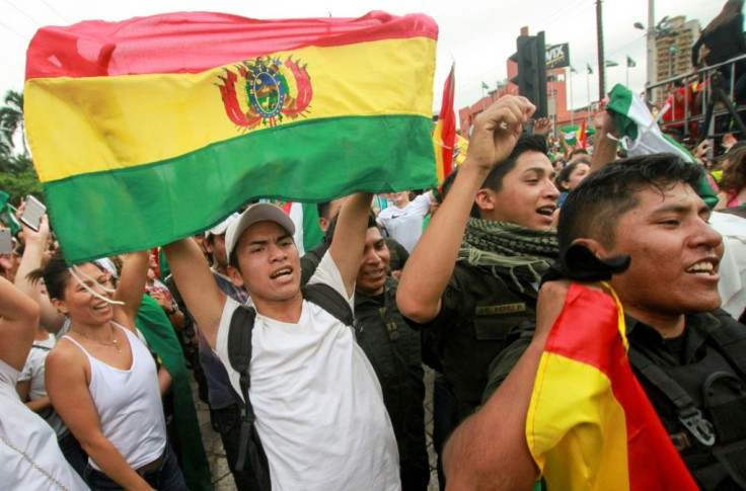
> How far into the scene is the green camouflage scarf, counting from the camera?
approx. 144 cm
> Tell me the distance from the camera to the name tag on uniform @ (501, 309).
approx. 141 cm
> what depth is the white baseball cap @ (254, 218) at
approx. 143 cm
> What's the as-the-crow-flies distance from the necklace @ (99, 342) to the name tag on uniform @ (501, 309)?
approx. 120 cm
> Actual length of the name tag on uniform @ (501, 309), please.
approx. 13 cm
